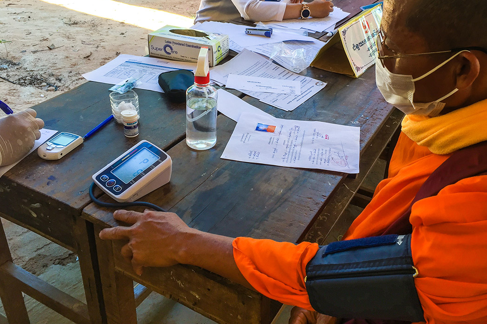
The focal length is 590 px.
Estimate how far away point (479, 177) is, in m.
0.741
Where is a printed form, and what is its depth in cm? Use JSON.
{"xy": [294, 143], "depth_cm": 107.6}
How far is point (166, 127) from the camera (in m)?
1.107
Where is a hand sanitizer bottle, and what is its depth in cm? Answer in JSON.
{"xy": [202, 107], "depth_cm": 109.1}
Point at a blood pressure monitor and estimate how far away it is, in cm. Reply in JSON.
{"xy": [135, 172], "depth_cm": 92.6}
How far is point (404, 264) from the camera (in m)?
0.749
